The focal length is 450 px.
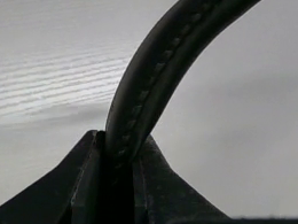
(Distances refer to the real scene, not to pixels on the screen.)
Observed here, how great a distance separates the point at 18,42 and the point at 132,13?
118 mm

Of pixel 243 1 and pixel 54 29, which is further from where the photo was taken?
pixel 54 29

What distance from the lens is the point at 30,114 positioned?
38.3cm

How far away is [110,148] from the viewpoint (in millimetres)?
118

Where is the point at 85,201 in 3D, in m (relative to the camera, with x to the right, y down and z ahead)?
(-0.013, 0.018, 0.089)

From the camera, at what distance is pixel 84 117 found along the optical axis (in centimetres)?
40.3

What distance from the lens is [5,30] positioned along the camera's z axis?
388 millimetres

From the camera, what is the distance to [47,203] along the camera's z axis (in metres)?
0.086

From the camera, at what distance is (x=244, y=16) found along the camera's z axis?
19.67 inches

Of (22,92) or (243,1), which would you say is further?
(22,92)

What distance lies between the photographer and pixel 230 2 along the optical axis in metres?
0.120

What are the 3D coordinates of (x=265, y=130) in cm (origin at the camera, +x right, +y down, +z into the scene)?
(12.3, 1.9, 48.1)

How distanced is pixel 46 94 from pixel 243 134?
0.207 m

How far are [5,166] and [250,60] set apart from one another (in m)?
0.279

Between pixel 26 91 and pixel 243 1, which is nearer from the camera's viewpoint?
pixel 243 1

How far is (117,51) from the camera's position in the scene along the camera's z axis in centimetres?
42.8

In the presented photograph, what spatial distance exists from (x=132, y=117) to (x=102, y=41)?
0.316 meters

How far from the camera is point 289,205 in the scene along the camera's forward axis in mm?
475

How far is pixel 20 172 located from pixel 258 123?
25.0 cm

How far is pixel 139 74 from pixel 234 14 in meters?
0.031

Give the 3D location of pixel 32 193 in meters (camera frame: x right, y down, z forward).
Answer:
(-0.024, 0.017, 0.092)
